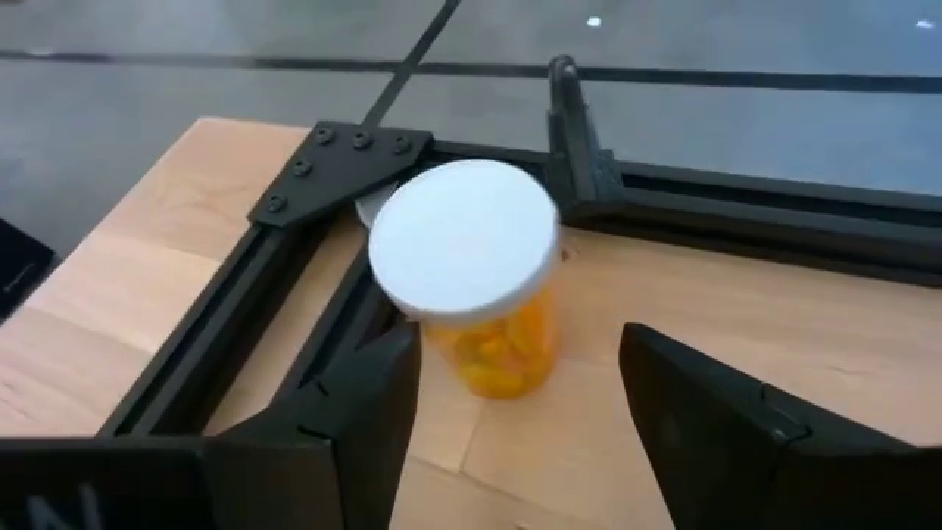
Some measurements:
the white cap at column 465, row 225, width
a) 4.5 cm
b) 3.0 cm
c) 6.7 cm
a) 4.5 cm
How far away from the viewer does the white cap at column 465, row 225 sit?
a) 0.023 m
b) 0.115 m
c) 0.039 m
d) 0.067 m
b) 0.115 m
